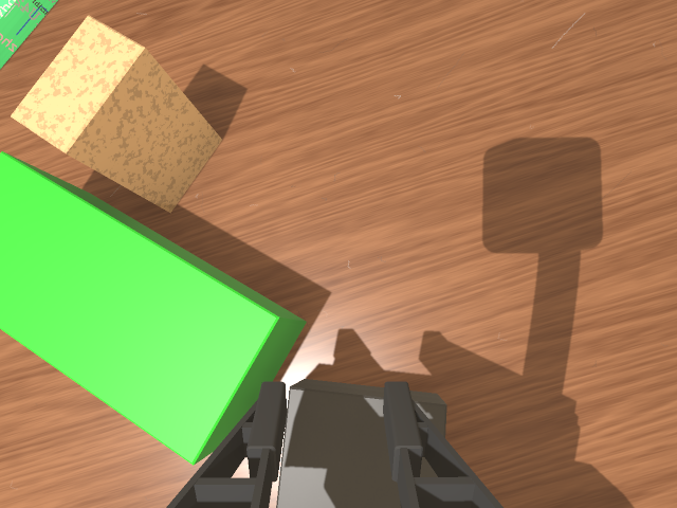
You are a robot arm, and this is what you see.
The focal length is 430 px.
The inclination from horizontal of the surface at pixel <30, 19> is 90 deg.
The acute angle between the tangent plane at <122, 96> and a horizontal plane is 90 deg.
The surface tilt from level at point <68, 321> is 0 deg.
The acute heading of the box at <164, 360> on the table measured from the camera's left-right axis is 30 deg.
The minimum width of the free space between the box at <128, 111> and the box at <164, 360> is 0.013 m.
